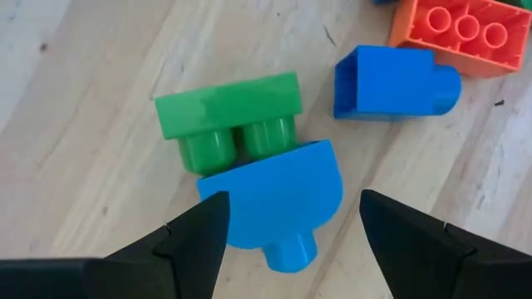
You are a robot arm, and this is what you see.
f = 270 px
would 3 centimetres of forward travel leave the gripper short of the orange block near <474, 30> Yes.
Which way and how far, on each of its three axes, should the hand travel to reach the green block near <255, 105>? Reply in plain English. Move the gripper 1.6 centimetres to the left, 3.4 centimetres up and 2.6 centimetres forward.
What lateral correction lines the TCP up with the orange block near <474, 30>? Reply in plain English. 9.6 centimetres to the right.
How far is it from the fingertips to the blue block near <283, 188>? Reply in plain English. 1.3 centimetres in a straight line.
How should the TCP move vertically in its camera image, up or down, to point straight at the orange block near <474, 30>? Reply in plain English. Looks like up.
